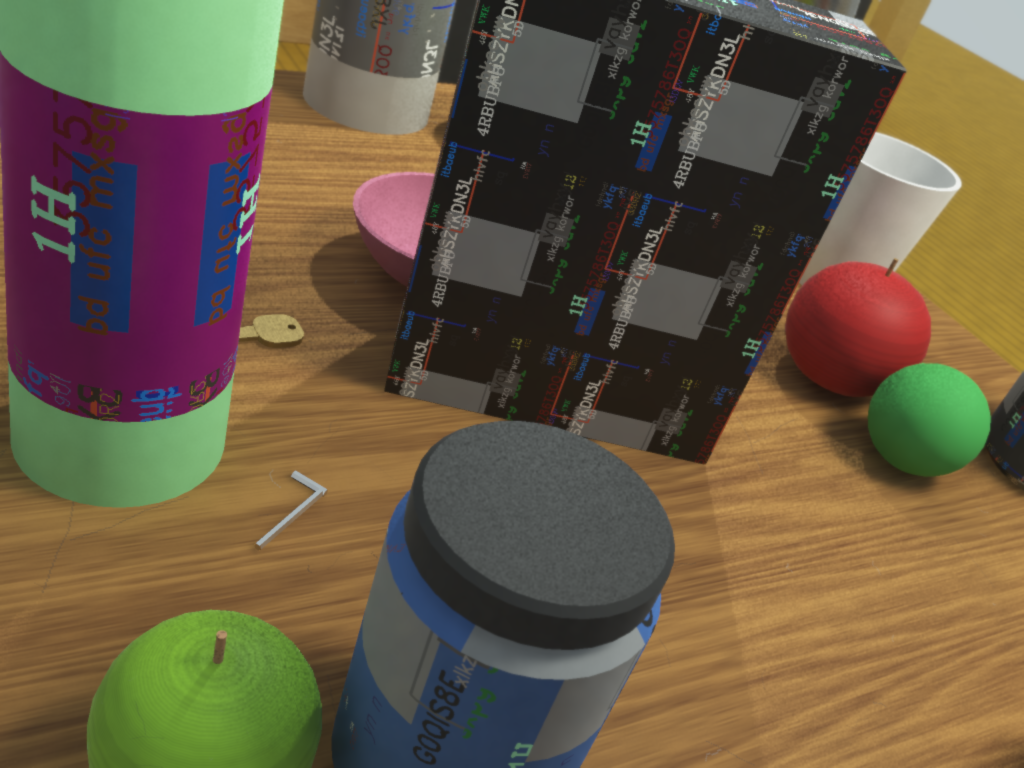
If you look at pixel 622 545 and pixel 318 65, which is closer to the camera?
pixel 622 545

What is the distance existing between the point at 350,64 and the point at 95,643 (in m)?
0.44

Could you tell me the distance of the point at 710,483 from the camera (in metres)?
0.46

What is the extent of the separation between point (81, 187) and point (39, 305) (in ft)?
0.16

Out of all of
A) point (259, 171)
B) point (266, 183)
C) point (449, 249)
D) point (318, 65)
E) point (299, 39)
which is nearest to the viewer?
point (259, 171)

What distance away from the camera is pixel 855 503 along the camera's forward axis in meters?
0.47

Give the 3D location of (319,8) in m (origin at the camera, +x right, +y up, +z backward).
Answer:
(-0.124, 0.241, -0.639)

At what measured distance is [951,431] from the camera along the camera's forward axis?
1.544ft

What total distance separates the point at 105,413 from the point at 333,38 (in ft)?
1.26

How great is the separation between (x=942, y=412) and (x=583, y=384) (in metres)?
0.17

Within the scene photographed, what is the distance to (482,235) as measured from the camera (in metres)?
0.40

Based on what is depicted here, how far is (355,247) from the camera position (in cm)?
53.9

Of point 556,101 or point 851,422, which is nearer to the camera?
point 556,101

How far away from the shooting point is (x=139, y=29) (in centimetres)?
25.4

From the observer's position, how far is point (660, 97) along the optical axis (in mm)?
364

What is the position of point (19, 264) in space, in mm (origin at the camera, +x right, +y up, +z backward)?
(-150, 36, -304)

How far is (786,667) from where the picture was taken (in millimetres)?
378
